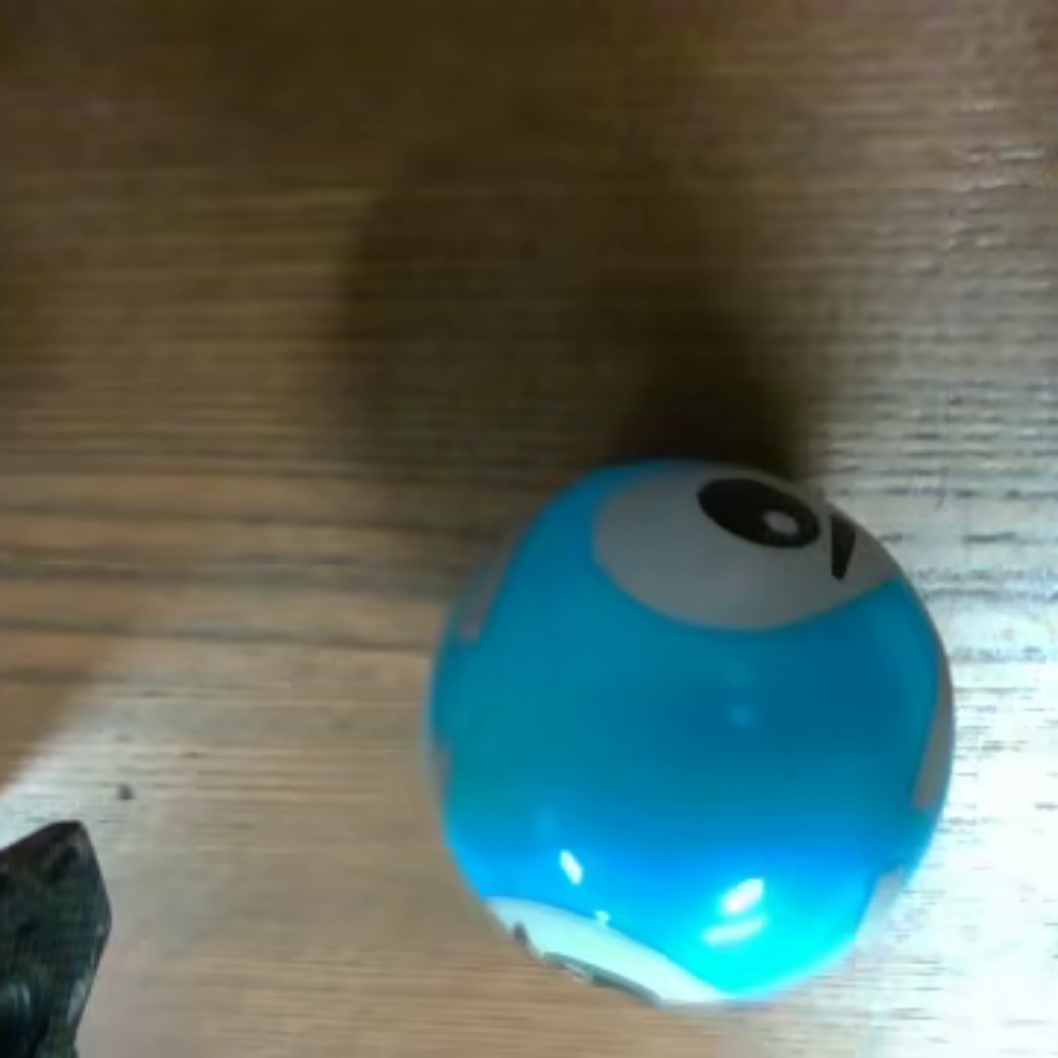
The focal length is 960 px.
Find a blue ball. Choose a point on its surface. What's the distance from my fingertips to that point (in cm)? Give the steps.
Where the fingertips would meet: pixel (562, 875), depth ≈ 9.5 cm
Blue ball: pixel (695, 686), depth ≈ 8.8 cm
Ahead = object depth - fingertip depth = 8.8 - 9.5 = -0.7 cm
Right of the fingertips ≈ 1.2 cm
Down from the fingertips ≈ -2.0 cm
Distance = √(ahead² + right² + down²) = √((-0.7)² + 1.2² + (-2.0)²) = 2.4 cm
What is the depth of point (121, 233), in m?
0.128
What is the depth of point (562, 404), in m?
0.131
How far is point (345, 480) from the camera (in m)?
0.140
